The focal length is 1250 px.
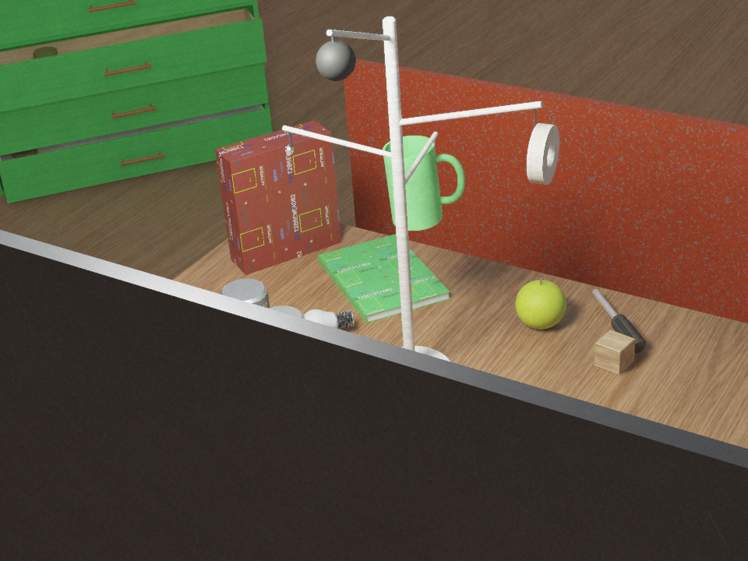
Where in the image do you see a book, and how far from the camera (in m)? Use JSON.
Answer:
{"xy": [379, 278], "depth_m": 1.930}

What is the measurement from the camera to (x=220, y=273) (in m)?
2.001

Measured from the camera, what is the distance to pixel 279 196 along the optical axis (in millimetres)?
1956

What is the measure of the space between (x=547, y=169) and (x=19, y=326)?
622 millimetres

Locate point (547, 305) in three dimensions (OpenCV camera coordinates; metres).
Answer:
(0.244, 0.036, 1.767)

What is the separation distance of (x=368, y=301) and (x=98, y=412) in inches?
27.22

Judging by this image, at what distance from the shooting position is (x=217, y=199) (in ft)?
11.802

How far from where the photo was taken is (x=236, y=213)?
1934 mm

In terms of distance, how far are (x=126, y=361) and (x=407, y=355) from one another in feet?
1.046

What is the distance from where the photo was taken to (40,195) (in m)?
3.651

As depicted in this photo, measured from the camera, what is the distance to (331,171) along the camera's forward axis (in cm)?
198.5

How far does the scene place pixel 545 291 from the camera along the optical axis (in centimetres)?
177.3

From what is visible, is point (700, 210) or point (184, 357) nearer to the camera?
point (184, 357)

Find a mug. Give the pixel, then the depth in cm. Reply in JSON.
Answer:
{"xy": [422, 183], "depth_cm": 167.2}

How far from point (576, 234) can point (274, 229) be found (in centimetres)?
56.3

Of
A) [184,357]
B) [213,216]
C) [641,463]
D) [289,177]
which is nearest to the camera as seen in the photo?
[641,463]

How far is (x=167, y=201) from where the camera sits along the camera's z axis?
3.609m

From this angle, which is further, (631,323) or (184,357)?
(631,323)

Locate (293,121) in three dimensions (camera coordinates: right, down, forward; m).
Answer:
(-0.259, -0.512, 4.026)
